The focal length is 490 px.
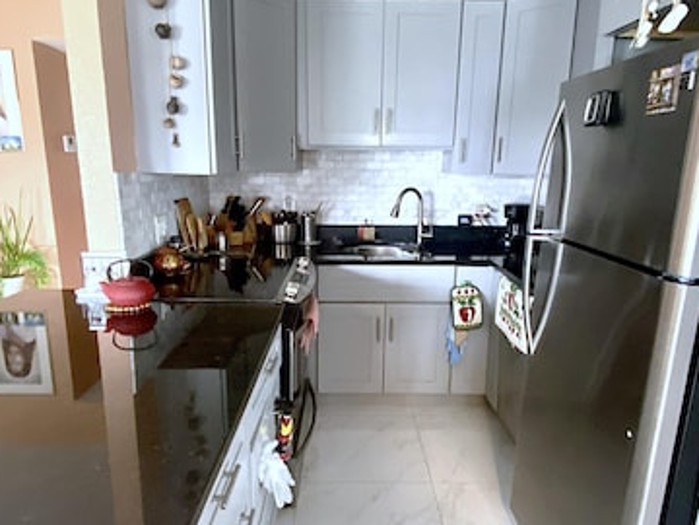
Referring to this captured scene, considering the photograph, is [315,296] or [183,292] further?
[315,296]

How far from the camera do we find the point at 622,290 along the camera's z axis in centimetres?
120

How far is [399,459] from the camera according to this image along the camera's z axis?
2.36 m

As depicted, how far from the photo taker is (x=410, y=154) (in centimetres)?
308

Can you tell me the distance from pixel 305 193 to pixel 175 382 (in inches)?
86.3

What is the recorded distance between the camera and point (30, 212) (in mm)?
3014

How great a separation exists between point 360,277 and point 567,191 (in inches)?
55.0

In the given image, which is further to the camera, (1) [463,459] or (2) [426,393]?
(2) [426,393]

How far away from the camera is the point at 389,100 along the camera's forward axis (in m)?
2.76

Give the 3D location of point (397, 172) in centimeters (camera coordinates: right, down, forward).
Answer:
(30, -56, 311)

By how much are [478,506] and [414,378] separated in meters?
0.86

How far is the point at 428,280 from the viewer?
270cm

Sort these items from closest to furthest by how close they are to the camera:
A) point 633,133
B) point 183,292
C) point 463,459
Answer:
point 633,133, point 183,292, point 463,459

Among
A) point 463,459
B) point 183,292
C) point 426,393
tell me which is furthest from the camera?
point 426,393

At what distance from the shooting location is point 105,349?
1.25 meters

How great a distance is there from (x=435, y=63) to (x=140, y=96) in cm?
155

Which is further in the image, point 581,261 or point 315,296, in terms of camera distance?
point 315,296

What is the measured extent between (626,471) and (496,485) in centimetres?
116

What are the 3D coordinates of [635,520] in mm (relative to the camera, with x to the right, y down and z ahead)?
(674, 608, 1129)

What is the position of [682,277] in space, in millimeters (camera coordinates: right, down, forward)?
(696, 33, 1016)

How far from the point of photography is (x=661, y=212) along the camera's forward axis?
107 cm

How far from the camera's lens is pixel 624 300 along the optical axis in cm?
119

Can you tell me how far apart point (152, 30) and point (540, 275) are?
175 cm
